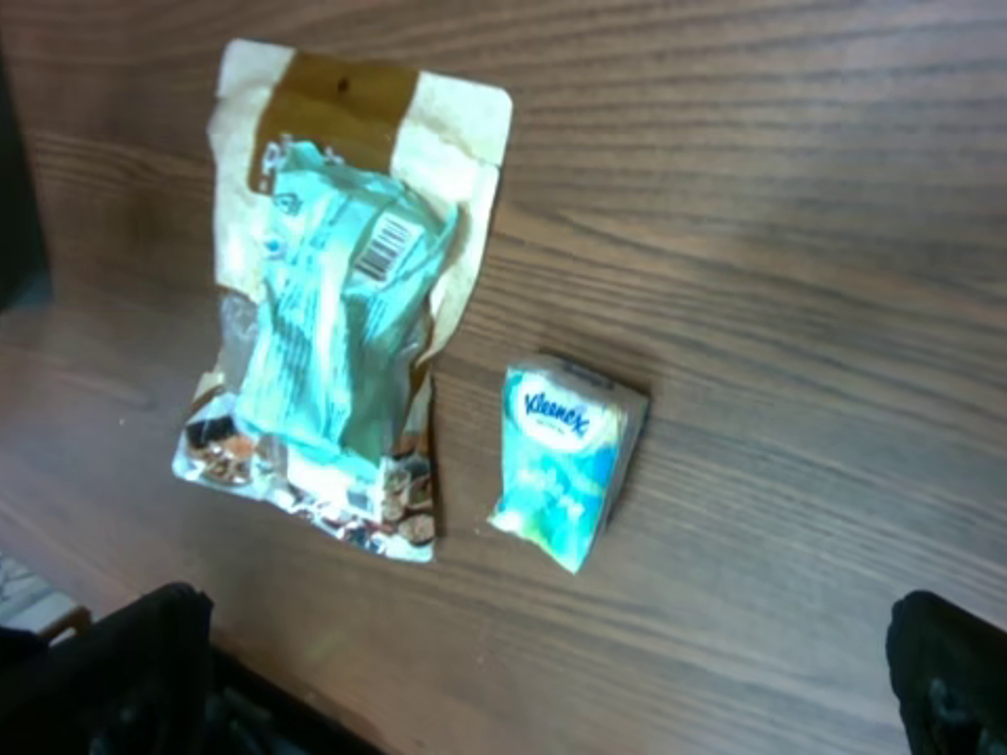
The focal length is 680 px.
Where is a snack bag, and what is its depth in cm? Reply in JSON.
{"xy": [355, 145], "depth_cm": 27.5}
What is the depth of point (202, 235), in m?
0.371
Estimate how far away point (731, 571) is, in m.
0.272
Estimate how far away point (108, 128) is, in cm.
38.4
